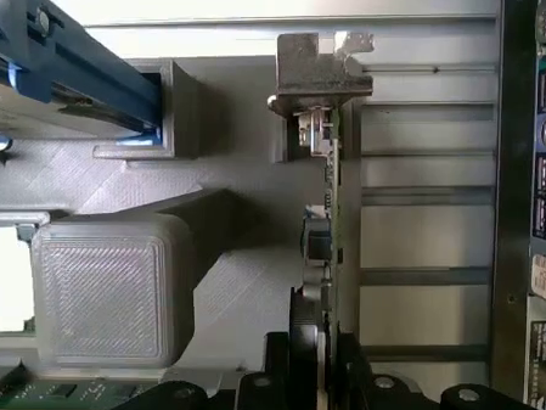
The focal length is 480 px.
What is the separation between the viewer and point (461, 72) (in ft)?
0.740

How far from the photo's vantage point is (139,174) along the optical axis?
0.748 feet

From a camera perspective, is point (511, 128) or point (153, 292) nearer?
point (153, 292)

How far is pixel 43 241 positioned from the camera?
0.290ft

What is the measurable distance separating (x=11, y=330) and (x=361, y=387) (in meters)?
0.184

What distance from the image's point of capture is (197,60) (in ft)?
0.735

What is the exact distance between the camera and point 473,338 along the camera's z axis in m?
0.233

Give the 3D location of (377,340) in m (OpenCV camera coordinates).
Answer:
(0.052, 0.067, 0.236)

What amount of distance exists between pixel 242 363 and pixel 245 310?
2.6 centimetres

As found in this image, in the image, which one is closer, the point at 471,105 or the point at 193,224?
the point at 193,224

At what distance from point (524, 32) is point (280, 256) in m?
0.145

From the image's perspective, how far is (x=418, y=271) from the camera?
23.3 cm

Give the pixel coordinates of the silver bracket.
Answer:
[316, 69]

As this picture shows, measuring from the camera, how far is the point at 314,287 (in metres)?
0.148

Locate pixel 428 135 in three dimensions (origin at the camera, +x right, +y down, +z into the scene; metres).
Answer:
(0.074, -0.033, 0.229)

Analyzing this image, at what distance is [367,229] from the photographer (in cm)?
23.3

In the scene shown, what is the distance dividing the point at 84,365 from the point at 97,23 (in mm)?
189

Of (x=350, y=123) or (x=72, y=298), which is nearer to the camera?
(x=72, y=298)
